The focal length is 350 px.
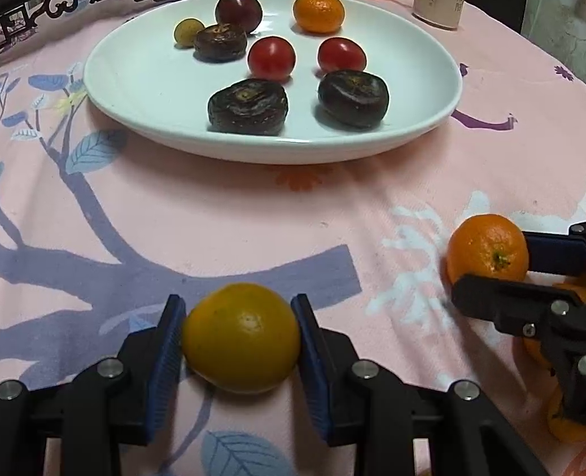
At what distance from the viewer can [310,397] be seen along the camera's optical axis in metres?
0.091

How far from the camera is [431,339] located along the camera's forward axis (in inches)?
5.05

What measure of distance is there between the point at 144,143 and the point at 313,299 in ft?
0.412

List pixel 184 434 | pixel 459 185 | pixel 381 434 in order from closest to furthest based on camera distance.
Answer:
pixel 381 434 → pixel 184 434 → pixel 459 185

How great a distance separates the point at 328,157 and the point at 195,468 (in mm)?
132

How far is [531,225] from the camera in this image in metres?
0.172

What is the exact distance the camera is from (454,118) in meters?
0.223

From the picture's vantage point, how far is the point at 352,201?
16.5 centimetres

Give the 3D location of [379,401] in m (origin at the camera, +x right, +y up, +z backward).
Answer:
(0.021, -0.037, -0.071)

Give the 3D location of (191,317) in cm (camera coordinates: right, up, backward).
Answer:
(-3.0, -2.4, -10.0)

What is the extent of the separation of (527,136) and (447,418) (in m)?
0.247

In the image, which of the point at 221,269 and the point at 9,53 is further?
the point at 9,53

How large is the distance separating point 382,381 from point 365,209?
0.098 m

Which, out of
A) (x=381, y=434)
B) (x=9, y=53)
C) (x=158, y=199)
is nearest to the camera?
(x=381, y=434)

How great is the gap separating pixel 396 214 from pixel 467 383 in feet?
0.328

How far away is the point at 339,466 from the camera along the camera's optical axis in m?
0.099

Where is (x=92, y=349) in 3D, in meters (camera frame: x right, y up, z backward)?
(-0.074, -0.044, -0.111)

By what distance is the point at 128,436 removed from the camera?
0.204 feet

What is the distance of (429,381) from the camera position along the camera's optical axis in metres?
0.119

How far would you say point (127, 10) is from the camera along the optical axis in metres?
0.307

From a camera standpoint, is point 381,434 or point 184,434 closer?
point 381,434

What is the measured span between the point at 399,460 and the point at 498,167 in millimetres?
201

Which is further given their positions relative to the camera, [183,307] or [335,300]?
[335,300]
